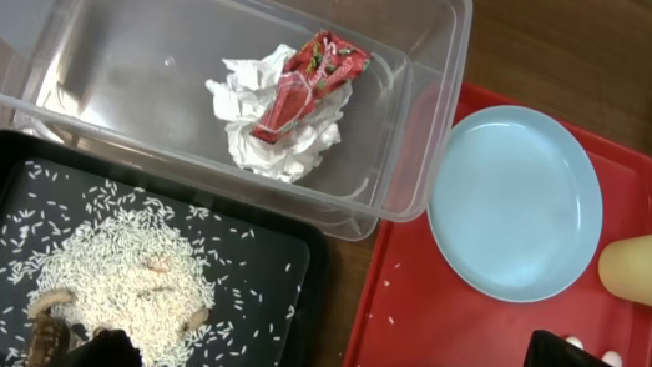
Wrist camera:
Question: The red wrapper @ <329, 61> width (mm)? Roughly is fine.
Answer: 43

